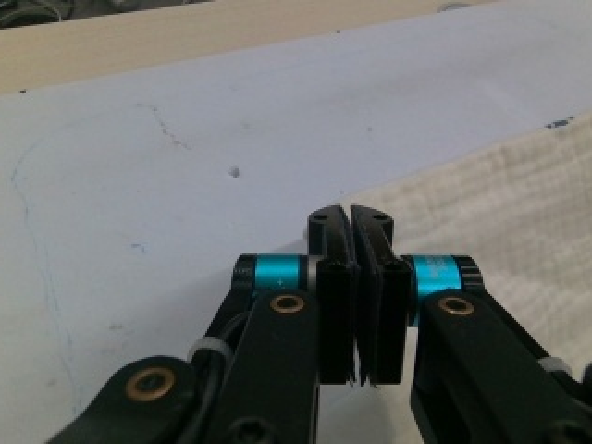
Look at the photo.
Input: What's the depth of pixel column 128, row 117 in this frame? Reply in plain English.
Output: In this image, the depth of pixel column 128, row 117 is roughly 214 millimeters.
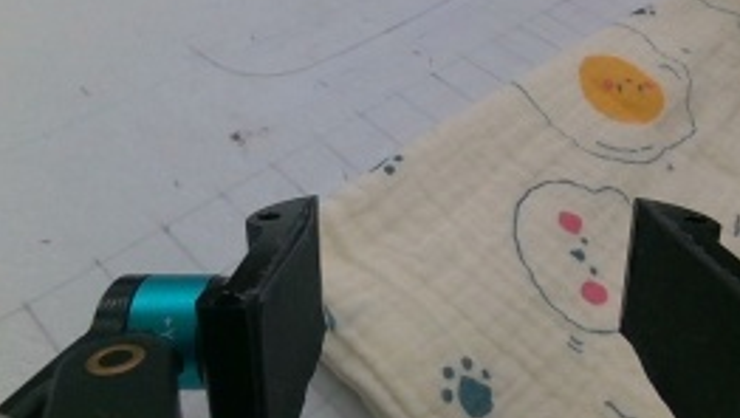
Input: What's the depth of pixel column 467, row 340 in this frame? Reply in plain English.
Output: In this image, the depth of pixel column 467, row 340 is roughly 160 millimeters.
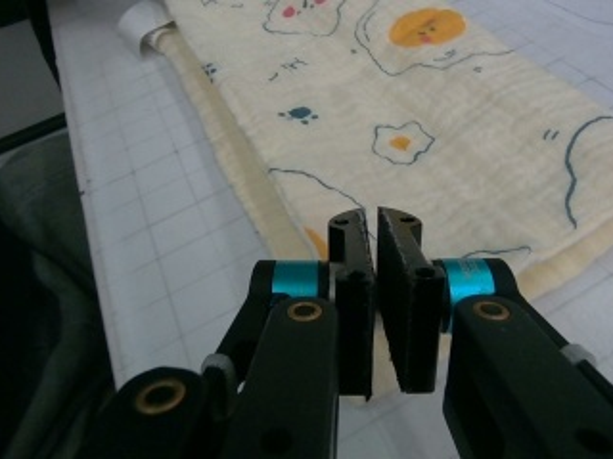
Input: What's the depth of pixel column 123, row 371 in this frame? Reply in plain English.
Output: In this image, the depth of pixel column 123, row 371 is roughly 152 millimeters.
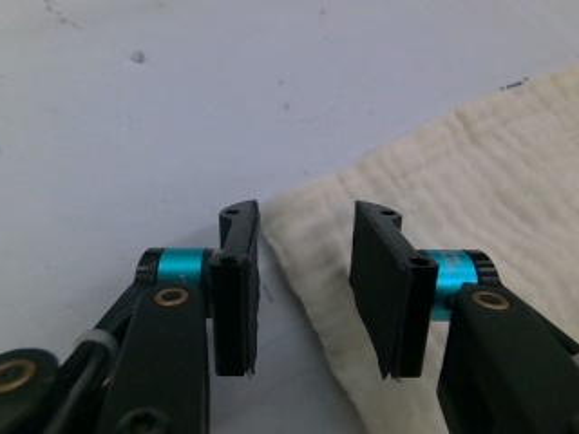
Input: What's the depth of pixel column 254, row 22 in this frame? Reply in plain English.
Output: In this image, the depth of pixel column 254, row 22 is roughly 166 millimeters.
